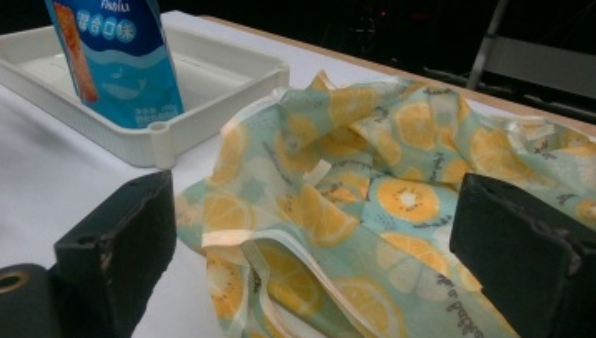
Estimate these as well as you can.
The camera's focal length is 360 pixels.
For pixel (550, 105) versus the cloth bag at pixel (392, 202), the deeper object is pixel (550, 105).
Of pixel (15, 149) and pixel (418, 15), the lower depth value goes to pixel (15, 149).
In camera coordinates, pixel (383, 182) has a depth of 283mm.
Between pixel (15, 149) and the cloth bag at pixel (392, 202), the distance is 319mm.
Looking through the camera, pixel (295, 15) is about 1460mm away.
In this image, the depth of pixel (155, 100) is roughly 289mm.
